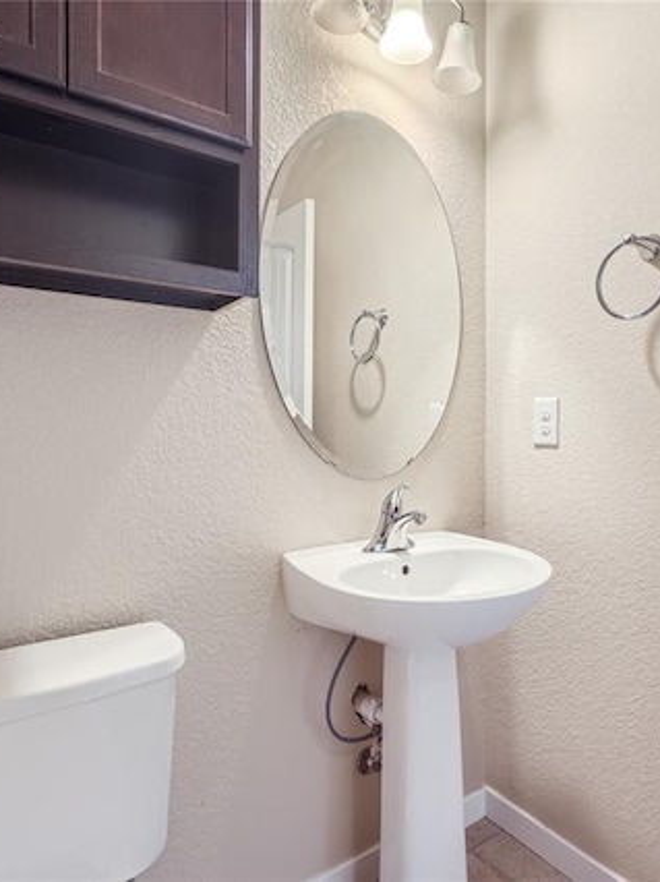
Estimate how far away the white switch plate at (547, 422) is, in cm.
146.8
